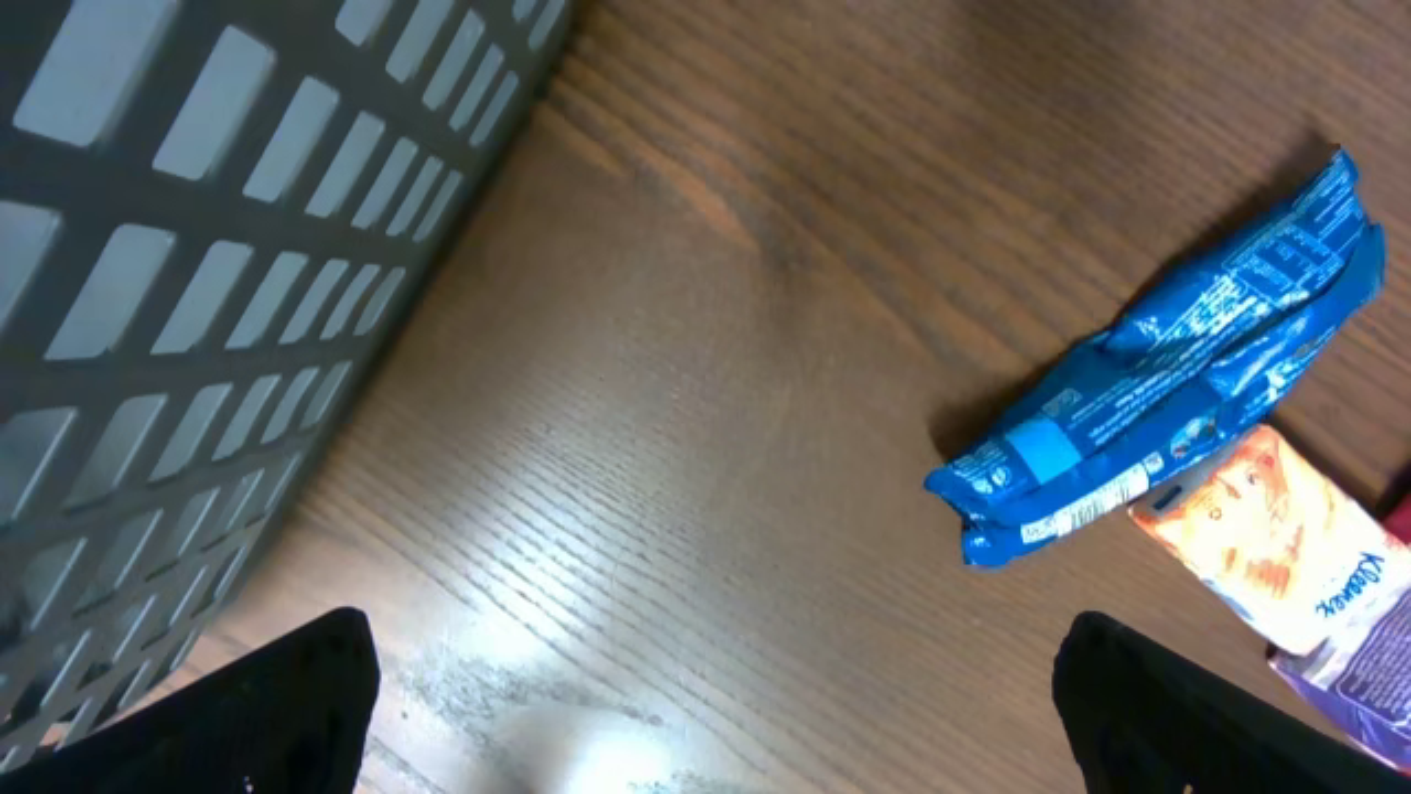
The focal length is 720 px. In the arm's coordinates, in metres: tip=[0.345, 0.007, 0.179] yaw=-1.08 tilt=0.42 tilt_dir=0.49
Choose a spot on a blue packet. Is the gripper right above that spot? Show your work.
Blue packet: pixel (1162, 384)
Going straight down, the gripper lands at: (708, 464)
Gap right in the image: about 0.163 m
Gap up in the image: about 0.034 m
Image right, in the arm's axes = (cos(yaw), sin(yaw)) = (cos(-1.08), sin(-1.08)) = (0.471, -0.882)
Image up, in the arm's axes = (-sin(yaw), cos(yaw)) = (0.882, 0.471)
Move = gap right * image right + gap up * image up = 0.163 * (0.471, -0.882) + 0.034 * (0.882, 0.471) = (0.107, -0.128) m
New position = tip + move = (0.345, 0.007) + (0.107, -0.128) = (0.452, -0.121) m
Length of the move = sqrt(0.107^2 + (-0.128)^2) = 0.167 m
Lined up (within 0.02 m)? 0.167 >= 0.02, so no
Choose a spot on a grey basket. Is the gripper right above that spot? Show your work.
Grey basket: pixel (252, 142)
Going straight down, the gripper lands at: (708, 464)
Gap right in the image: about -0.085 m
Gap up in the image: about 0.079 m
Image right, in the arm's axes = (cos(yaw), sin(yaw)) = (cos(-1.08), sin(-1.08)) = (0.471, -0.882)
Image up, in the arm's axes = (-sin(yaw), cos(yaw)) = (0.882, 0.471)
Move = gap right * image right + gap up * image up = -0.085 * (0.471, -0.882) + 0.079 * (0.882, 0.471) = (0.030, 0.112) m
New position = tip + move = (0.345, 0.007) + (0.030, 0.112) = (0.375, 0.119) m
Length of the move = sqrt(0.030^2 + 0.112^2) = 0.116 m
Lined up (within 0.02 m)? 0.116 >= 0.02, so no
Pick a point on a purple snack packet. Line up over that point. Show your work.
Purple snack packet: pixel (1350, 676)
Going straight down, the gripper lands at: (708, 464)
Gap right in the image: about 0.229 m
Gap up in the image: about -0.069 m
Image right, in the arm's axes = (cos(yaw), sin(yaw)) = (cos(-1.08), sin(-1.08)) = (0.471, -0.882)
Image up, in the arm's axes = (-sin(yaw), cos(yaw)) = (0.882, 0.471)
Move = gap right * image right + gap up * image up = 0.229 * (0.471, -0.882) + (-0.069) * (0.882, 0.471) = (0.047, -0.234) m
New position = tip + move = (0.345, 0.007) + (0.047, -0.234) = (0.392, -0.227) m
Length of the move = sqrt(0.047^2 + (-0.234)^2) = 0.239 m
Already lined up (within 0.02 m)? 0.239 >= 0.02, so no
